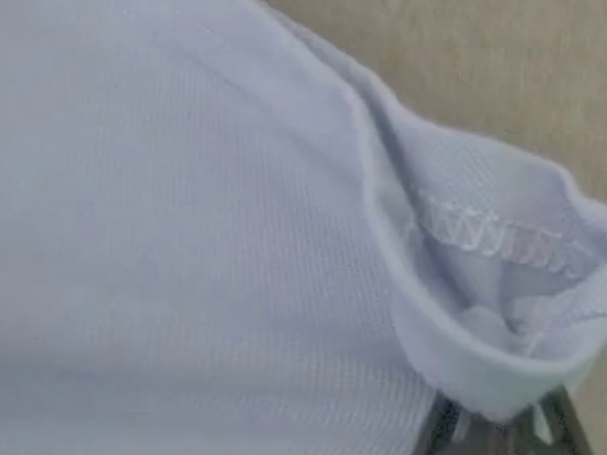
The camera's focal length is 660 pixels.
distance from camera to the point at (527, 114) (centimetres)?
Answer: Maybe 18.7 cm.
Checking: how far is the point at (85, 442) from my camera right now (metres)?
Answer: Roughly 0.180 m from the viewpoint.
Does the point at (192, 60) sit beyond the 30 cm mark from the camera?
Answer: No.
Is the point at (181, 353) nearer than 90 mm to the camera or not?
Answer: No.
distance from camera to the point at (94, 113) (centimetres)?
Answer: The depth is 18.1 cm.
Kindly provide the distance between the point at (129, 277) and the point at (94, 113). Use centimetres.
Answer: I get 4.1 cm.
